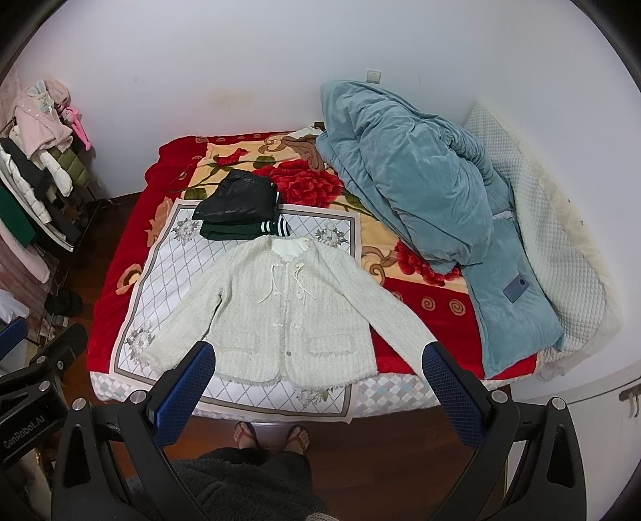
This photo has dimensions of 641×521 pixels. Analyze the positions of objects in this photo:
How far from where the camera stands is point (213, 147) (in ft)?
3.290

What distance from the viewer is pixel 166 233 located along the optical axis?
0.787 meters

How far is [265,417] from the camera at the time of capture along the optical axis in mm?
534

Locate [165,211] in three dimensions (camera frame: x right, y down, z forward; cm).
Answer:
(-61.9, -23.5, 83.1)

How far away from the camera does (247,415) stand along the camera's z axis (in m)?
0.533

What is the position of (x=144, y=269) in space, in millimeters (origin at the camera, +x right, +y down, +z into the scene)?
(-623, -4, 715)

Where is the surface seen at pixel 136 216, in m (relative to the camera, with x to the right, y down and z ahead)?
(-0.788, -0.232, 0.825)

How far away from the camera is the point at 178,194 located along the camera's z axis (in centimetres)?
86.9

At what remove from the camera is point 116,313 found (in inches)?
25.16

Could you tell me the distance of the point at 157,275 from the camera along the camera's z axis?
2.340 feet

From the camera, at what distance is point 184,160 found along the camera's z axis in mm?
967

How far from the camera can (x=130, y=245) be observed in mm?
760
